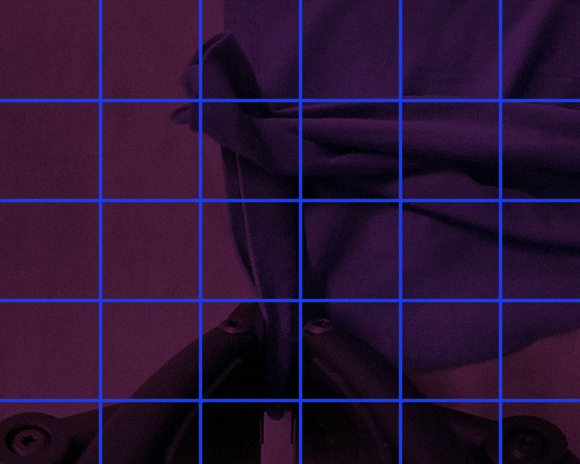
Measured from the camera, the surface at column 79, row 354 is 13.1 centimetres away.
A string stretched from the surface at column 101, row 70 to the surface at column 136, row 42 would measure 3.0 centimetres.
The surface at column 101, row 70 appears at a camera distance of 17.3 centimetres.
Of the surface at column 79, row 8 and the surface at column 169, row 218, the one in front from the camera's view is the surface at column 169, row 218.
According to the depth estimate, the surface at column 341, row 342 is 9.0 centimetres from the camera.
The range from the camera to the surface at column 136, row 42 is 17.9 centimetres.
